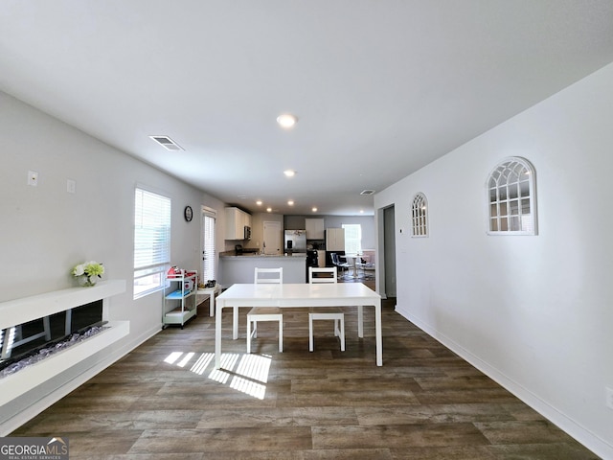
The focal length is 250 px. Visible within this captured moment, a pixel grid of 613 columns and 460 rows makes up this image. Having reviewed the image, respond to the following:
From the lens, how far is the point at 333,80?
62.9 inches

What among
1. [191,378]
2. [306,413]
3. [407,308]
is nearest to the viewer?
[306,413]

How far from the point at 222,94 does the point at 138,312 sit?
115 inches

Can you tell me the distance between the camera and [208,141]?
8.47 feet

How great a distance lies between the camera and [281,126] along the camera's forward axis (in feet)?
7.37

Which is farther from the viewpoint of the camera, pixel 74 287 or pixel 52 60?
pixel 74 287

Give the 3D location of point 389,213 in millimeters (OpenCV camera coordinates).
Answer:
(1933, -391, 5805)

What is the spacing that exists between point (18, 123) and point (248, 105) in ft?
5.51

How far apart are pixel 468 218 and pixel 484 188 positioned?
1.19ft

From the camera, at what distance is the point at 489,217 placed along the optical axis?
2.41m

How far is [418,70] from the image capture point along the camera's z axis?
1.51 meters

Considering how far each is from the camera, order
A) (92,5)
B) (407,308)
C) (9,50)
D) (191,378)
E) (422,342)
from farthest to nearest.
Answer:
(407,308) > (422,342) > (191,378) > (9,50) > (92,5)

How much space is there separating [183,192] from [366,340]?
3.80 metres

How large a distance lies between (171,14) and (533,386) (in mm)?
3379

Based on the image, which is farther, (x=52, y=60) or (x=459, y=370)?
(x=459, y=370)

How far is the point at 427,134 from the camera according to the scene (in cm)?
246

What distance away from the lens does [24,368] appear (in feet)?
5.31

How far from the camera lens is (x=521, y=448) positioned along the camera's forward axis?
1.59m

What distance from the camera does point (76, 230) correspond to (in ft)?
7.46

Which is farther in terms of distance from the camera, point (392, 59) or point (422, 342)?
point (422, 342)

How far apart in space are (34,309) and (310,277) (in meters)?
2.77

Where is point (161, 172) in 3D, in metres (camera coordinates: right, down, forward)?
(-2.15, -0.86, 3.68)

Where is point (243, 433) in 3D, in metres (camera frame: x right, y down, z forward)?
(-0.43, 1.41, 1.72)
